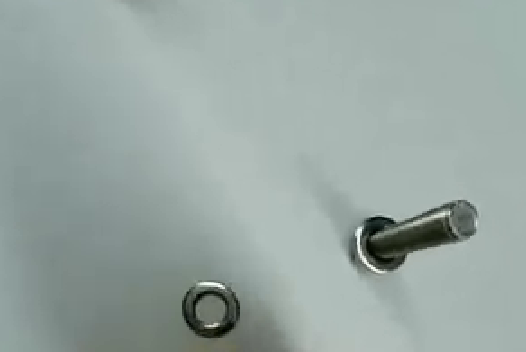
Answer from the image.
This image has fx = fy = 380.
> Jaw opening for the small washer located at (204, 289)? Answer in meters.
0.019 metres.
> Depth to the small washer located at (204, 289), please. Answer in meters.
0.127 metres.
